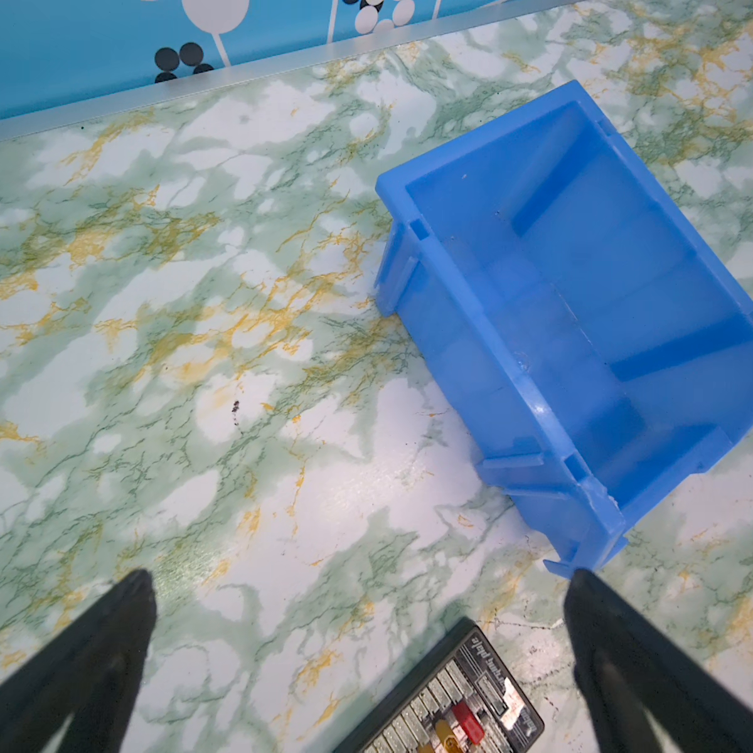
Question: What depth would a depth sensor at the camera report for the smooth blue bin at [609, 362], in mm?
Answer: Its depth is about 335 mm.

Question: For alignment with the smooth blue bin at [609, 362], would you move the gripper left or right?
Answer: I'm going with right.

